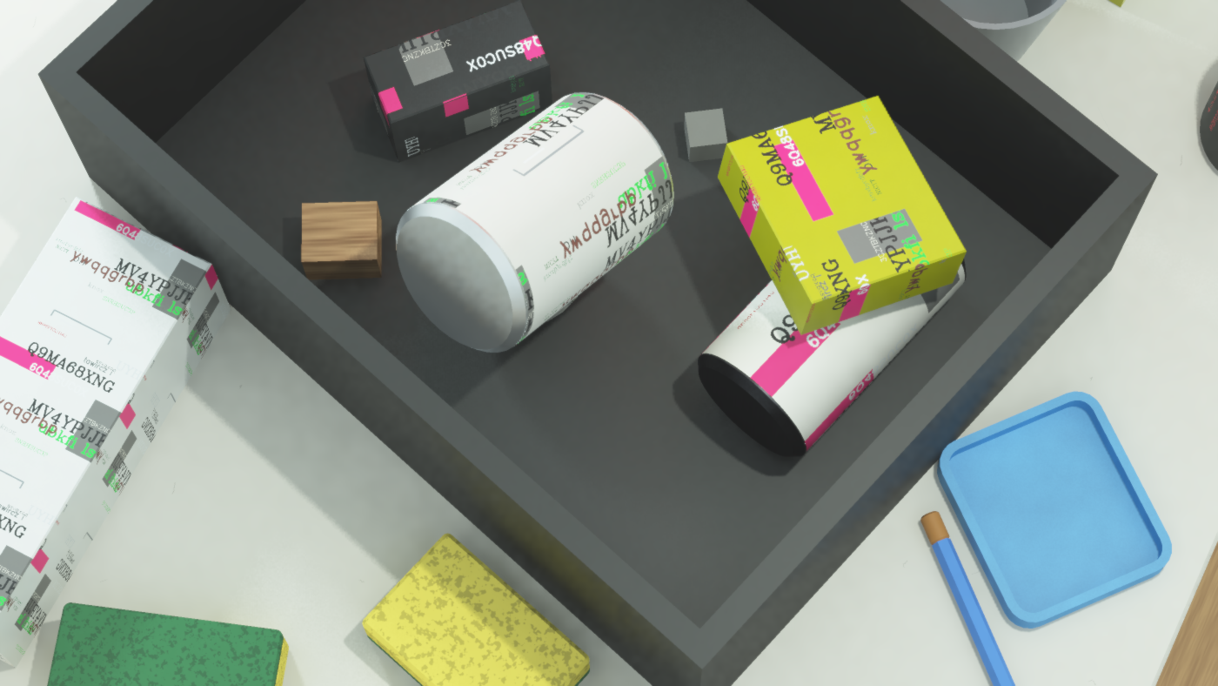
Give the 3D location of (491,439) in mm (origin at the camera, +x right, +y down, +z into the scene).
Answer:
(-56, 45, 1250)

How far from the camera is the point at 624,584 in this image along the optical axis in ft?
3.63

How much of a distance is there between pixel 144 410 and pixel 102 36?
17.2 cm

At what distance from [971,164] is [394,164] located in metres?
0.28

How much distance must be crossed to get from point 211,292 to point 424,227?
157 millimetres

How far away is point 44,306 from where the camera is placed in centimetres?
120.9

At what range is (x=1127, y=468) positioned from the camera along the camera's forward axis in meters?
1.23

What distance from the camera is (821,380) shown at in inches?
47.07

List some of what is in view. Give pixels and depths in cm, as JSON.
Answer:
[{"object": "sponge", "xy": [470, 627], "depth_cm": 119.7}]

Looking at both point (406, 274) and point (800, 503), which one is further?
point (800, 503)

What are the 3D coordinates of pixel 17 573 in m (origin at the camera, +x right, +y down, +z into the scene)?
(-0.261, 0.102, 1.168)

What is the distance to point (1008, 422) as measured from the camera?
1.24m

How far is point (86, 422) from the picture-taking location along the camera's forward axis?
119.0 cm

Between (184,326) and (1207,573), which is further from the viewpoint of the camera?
(1207,573)

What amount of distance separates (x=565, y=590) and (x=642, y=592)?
0.09 m

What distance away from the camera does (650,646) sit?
1142 millimetres

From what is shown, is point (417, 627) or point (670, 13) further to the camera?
point (670, 13)

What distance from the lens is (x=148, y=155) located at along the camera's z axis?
117.2 centimetres
